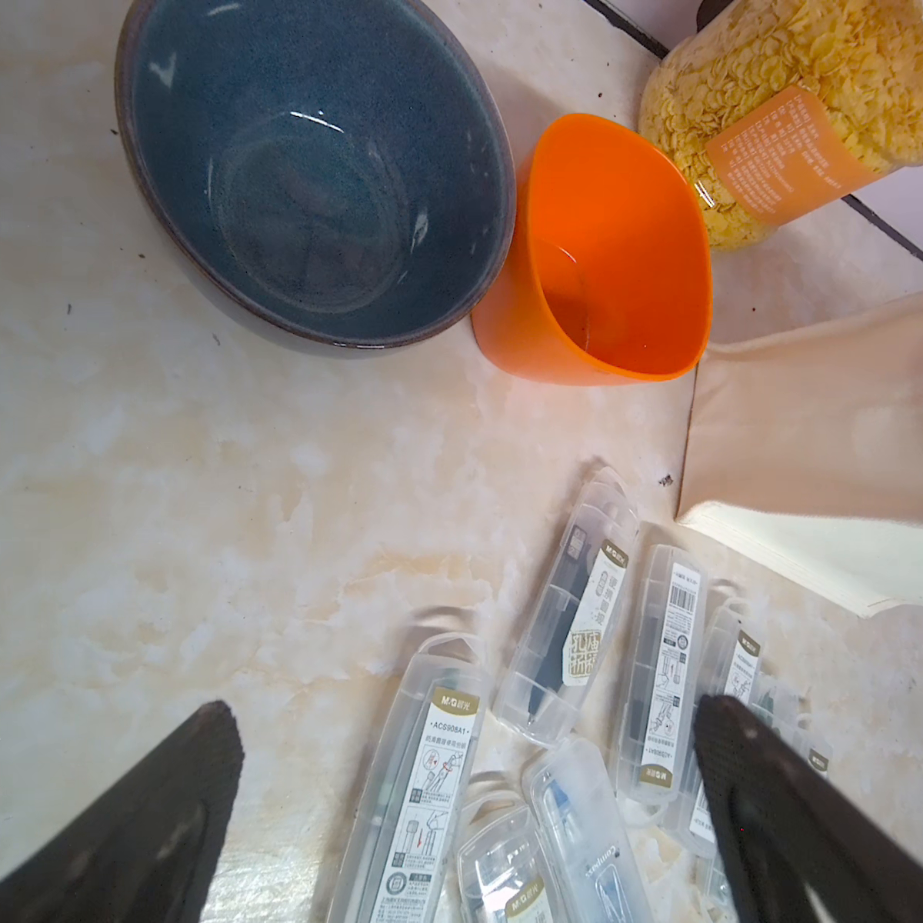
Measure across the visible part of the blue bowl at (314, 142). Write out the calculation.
Real size ≈ 13.5 cm
Edge pixels: (134, 174), (514, 174)
Size in the image = 514 − 134 = 380 px
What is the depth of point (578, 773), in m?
0.264
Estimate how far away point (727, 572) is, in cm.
34.9
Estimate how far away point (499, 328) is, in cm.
24.0
